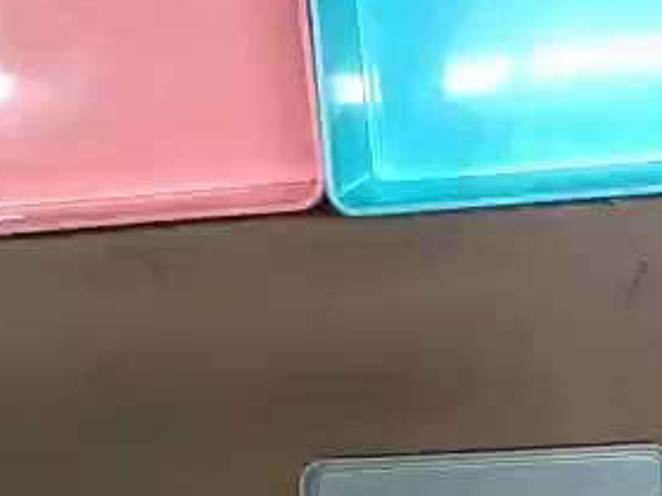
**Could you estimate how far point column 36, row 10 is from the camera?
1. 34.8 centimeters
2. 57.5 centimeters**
2. 57.5 centimeters

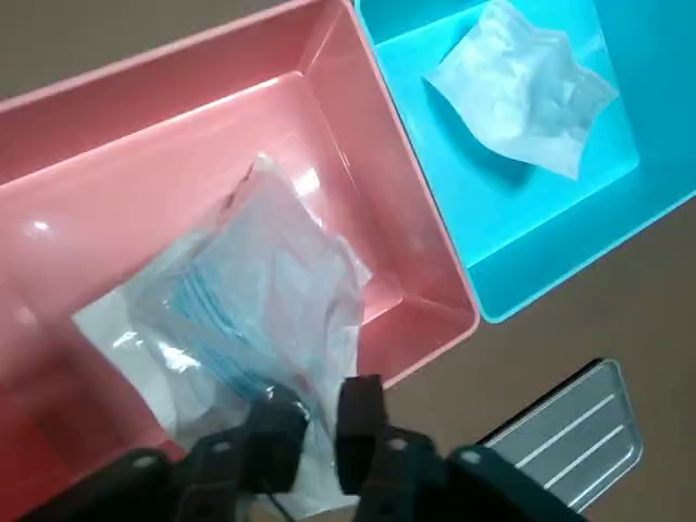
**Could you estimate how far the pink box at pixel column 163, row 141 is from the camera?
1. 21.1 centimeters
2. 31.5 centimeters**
2. 31.5 centimeters

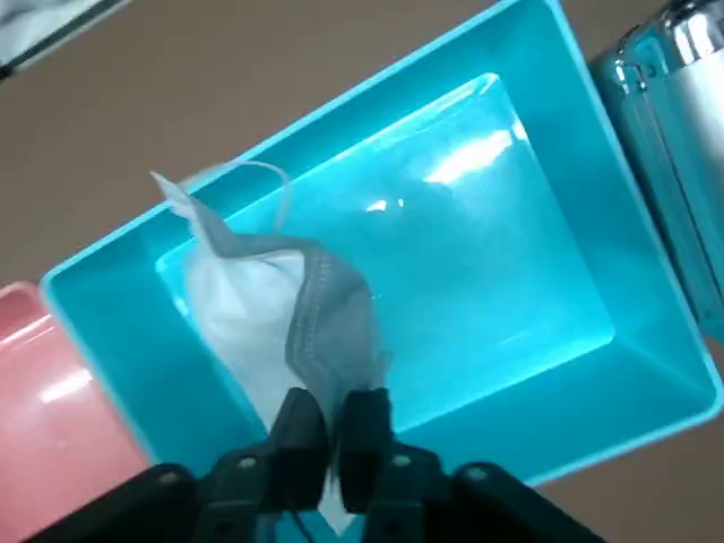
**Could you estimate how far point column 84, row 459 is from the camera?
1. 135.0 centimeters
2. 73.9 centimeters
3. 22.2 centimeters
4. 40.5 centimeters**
4. 40.5 centimeters

